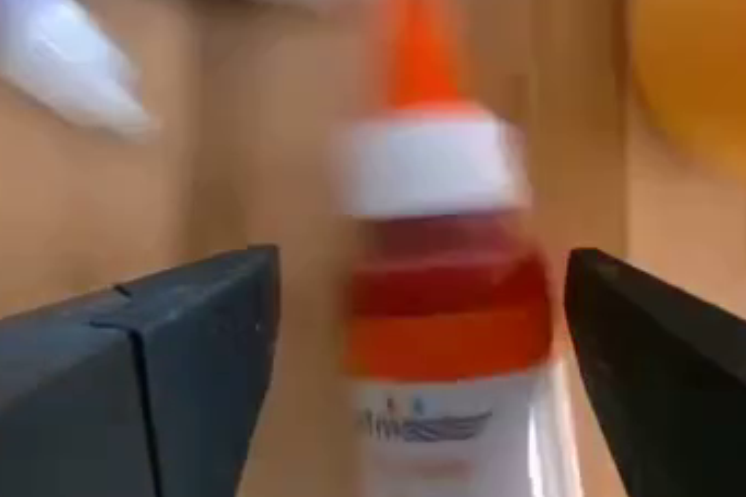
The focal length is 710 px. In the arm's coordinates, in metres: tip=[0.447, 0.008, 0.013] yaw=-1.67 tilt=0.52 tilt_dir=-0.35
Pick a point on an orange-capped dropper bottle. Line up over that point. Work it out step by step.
Orange-capped dropper bottle: at (438, 309)
Spot straight below the gripper: (432, 277)
Gap right in the picture ≈ -0.002 m
Gap up in the picture ≈ -0.004 m
Picture right, in the arm's axes = (cos(yaw), sin(yaw)) = (cos(-1.67), sin(-1.67)) = (-0.099, -0.995)
Picture up, in the arm's axes = (-sin(yaw), cos(yaw)) = (0.995, -0.099)
Move = gap right · picture right + gap up · picture up = -0.002 · (-0.099, -0.995) + (-0.004) · (0.995, -0.099) = (-0.004, 0.002) m
Target = tip + move = (0.447, 0.008) + (-0.004, 0.002) = (0.443, 0.010) m
Length of the move = √((-0.004)² + 0.002²) = 0.004 m
Lined up to begin with (within 0.02 m)? 0.004 < 0.02, so yes
